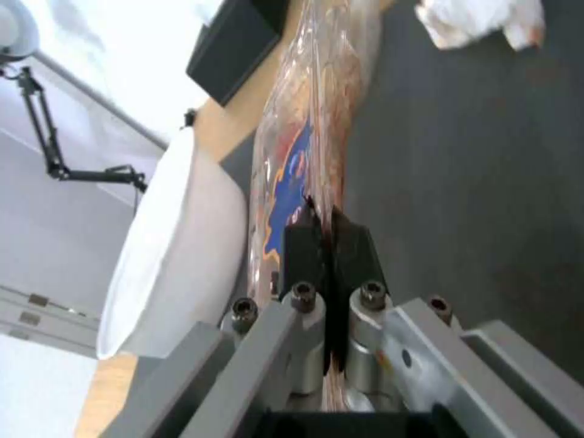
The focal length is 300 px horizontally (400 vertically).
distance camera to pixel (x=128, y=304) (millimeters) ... 414
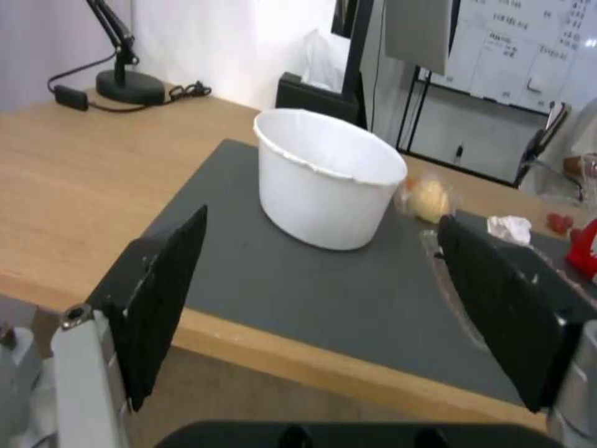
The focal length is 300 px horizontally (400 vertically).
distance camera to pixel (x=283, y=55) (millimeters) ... 839
